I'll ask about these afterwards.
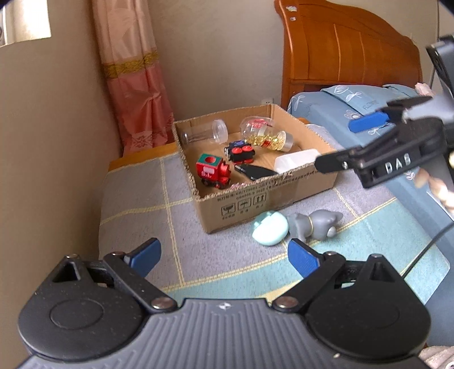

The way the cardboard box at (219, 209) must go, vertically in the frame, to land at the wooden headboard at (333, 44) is up.
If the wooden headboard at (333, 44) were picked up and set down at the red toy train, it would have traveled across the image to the left.
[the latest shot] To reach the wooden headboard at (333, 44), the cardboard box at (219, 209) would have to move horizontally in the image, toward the right.
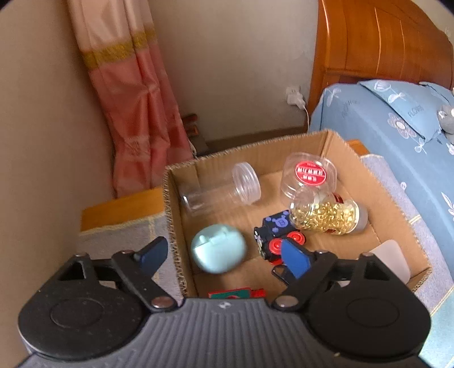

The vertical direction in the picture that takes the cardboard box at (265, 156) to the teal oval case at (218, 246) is down.
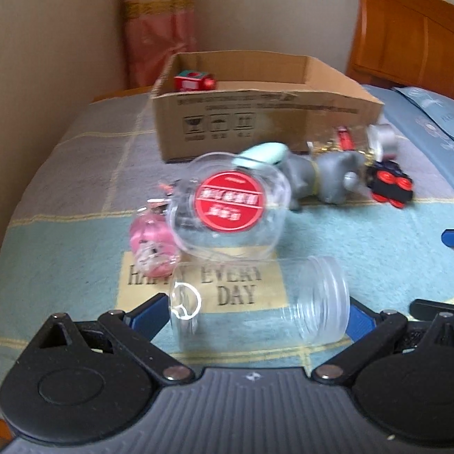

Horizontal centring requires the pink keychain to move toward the right.
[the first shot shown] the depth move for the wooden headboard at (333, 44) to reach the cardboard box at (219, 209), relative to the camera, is closer
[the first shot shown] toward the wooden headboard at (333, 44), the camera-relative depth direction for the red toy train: farther
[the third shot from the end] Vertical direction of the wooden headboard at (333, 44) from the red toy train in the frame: up
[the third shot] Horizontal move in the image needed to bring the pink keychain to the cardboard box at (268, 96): right.
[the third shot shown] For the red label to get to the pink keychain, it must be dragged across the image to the left.
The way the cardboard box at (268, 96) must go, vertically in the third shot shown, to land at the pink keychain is down.
